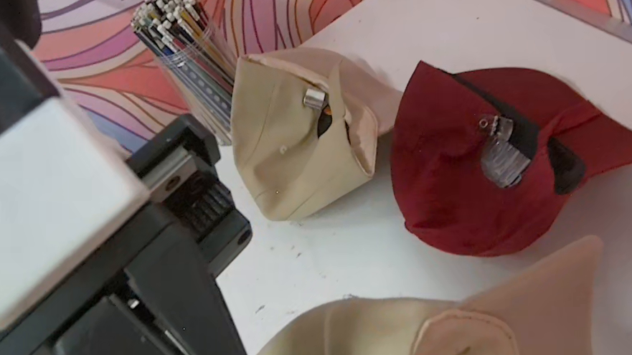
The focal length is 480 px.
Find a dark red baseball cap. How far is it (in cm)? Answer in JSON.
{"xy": [490, 126], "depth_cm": 46.5}
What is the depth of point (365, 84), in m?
0.578
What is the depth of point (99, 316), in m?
0.138
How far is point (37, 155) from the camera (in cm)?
7.8
